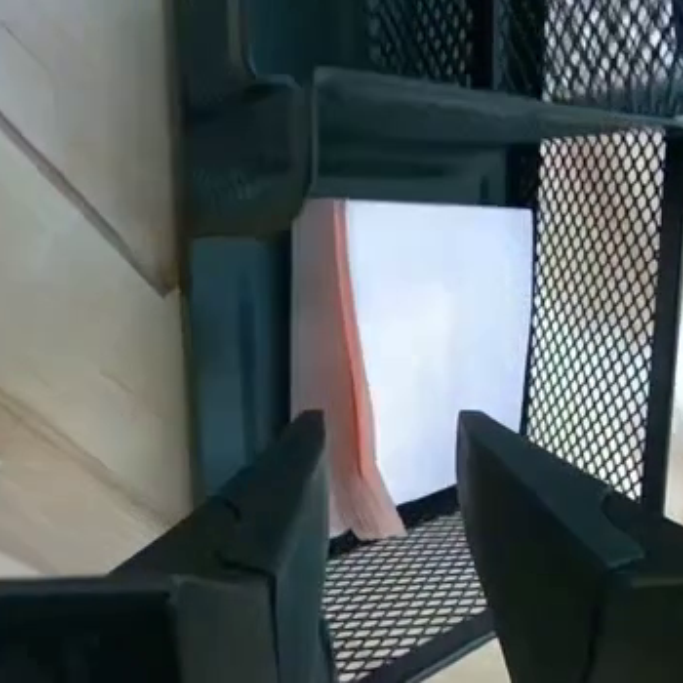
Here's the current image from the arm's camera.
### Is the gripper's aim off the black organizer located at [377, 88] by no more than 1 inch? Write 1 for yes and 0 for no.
0

